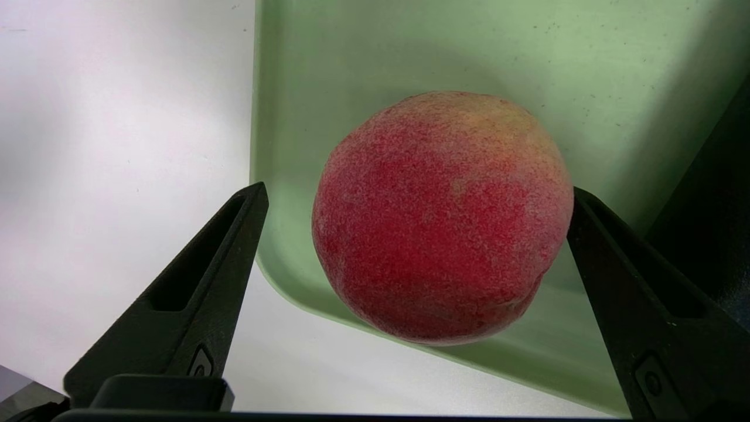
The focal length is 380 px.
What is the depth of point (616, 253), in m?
0.09
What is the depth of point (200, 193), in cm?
18.6
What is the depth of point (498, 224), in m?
0.08
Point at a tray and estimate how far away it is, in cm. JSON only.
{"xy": [468, 47], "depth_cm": 12.7}
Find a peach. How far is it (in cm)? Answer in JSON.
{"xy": [442, 217], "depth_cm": 7.9}
